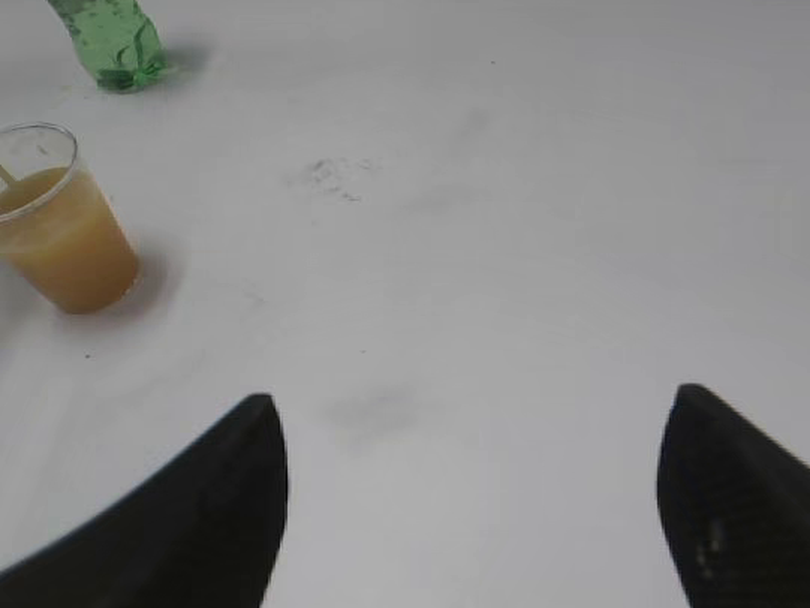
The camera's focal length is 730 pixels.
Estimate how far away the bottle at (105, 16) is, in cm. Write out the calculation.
Physical size ≈ 5.1 cm
Edges: (71, 34), (135, 1)
Size in the image = sqrt((135 - 71)^2 + (34 - 1)^2) = 72 px
Distance from the camera = focal length * physical size / size in the image = 730 * 5.1 / 72 = 51.7 cm
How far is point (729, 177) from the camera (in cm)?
45.5
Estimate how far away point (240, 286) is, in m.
0.44
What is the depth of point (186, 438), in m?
0.38
